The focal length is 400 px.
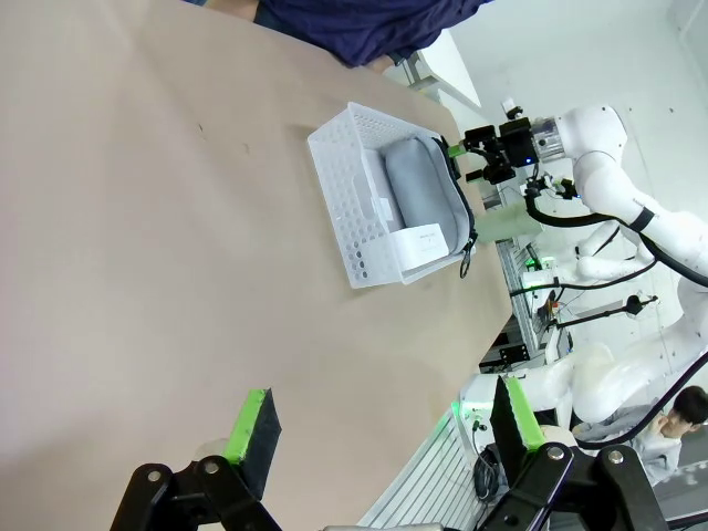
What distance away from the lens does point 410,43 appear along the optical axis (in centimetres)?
63.7

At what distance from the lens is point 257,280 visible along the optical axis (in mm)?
358

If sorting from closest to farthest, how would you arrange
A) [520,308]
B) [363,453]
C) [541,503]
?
[541,503] → [363,453] → [520,308]

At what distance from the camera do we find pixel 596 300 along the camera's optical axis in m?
2.295

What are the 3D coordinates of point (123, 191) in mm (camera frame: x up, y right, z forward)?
(60, -174, 265)

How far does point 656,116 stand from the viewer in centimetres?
198.2

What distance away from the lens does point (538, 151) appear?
67.3 cm

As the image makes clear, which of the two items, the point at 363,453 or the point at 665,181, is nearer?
the point at 363,453

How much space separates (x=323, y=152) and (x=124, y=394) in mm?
337

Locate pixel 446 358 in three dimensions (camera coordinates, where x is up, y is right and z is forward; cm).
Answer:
(-14.3, 15.1, 63.4)

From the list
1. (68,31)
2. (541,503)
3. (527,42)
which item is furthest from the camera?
(527,42)

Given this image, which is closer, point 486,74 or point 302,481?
point 302,481

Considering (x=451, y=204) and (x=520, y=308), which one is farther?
(x=520, y=308)

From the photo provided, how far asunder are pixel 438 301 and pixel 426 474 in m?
0.388

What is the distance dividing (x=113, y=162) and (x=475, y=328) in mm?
695

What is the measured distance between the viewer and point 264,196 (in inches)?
15.43

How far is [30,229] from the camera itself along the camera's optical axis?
201 millimetres

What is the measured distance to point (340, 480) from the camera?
375mm

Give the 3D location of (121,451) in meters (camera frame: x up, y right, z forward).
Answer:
(-0.120, -0.155, 0.217)

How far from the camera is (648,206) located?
21.58 inches

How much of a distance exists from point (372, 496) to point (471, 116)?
187.0 centimetres

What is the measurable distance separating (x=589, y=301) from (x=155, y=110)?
105.11 inches

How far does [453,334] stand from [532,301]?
1377 mm
